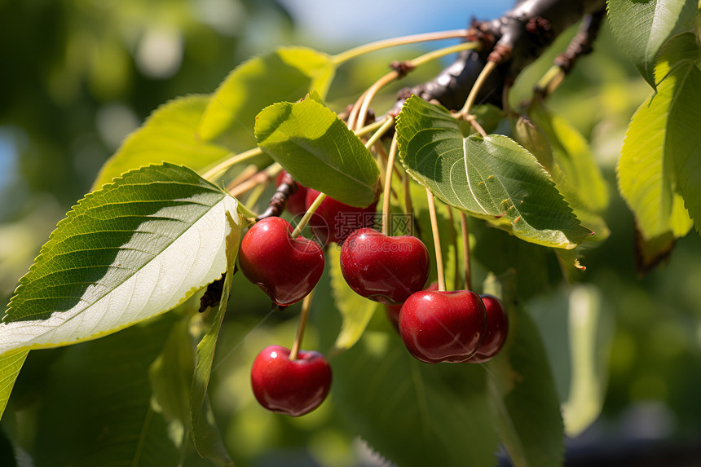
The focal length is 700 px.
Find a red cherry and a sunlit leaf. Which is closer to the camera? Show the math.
Red cherry: at (280, 261), depth ≈ 18.4 cm
Sunlit leaf: at (662, 147), depth ≈ 21.3 cm
Comparison: 18.4 < 21.3
Answer: red cherry
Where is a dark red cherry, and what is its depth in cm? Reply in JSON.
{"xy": [384, 265], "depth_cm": 18.4}
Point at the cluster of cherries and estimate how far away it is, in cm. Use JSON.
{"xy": [371, 279], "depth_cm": 18.4}
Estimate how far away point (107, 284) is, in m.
0.180
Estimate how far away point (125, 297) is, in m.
0.178
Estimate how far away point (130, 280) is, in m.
0.181
